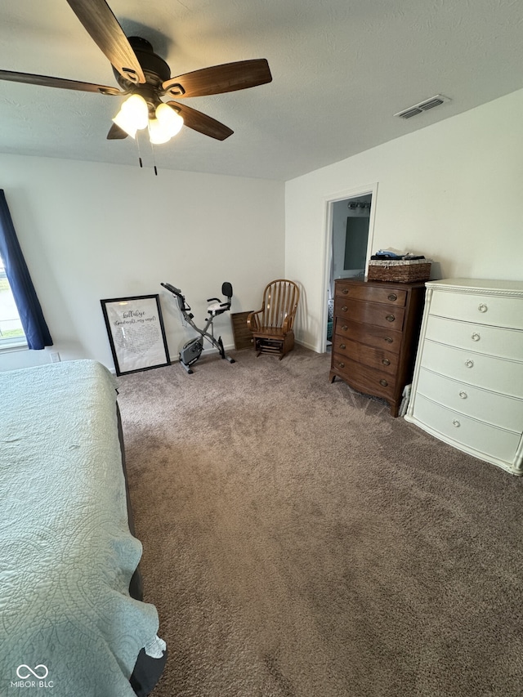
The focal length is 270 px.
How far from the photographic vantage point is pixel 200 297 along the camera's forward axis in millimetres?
3709

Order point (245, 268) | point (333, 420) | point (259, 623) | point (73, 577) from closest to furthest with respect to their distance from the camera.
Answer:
point (73, 577), point (259, 623), point (333, 420), point (245, 268)

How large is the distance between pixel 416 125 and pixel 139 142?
90.5 inches

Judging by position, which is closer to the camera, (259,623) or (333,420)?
(259,623)

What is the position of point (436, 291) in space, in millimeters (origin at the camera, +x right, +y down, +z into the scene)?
(1280, -418, 1970)

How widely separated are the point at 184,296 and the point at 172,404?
5.09ft

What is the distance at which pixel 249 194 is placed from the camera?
3.67 meters

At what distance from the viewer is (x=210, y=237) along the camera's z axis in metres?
3.56

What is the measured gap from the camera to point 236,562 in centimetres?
131

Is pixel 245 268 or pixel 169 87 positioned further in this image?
pixel 245 268

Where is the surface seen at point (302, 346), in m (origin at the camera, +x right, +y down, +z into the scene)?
(0.63, -0.03, 4.14)

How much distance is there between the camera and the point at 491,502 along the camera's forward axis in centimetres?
158

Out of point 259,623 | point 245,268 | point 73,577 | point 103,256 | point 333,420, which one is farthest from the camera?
point 245,268

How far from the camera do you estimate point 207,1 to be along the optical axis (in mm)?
1062

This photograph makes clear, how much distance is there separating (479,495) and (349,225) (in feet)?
12.5

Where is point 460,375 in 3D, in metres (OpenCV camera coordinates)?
(1.41, 0.19, 1.91)

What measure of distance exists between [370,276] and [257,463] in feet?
6.15

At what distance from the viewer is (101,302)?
3.13m

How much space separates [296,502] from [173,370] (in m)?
2.36

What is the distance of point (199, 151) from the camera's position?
8.50 feet

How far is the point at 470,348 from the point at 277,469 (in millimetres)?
1552

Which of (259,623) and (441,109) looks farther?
(441,109)

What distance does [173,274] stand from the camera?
11.4 feet
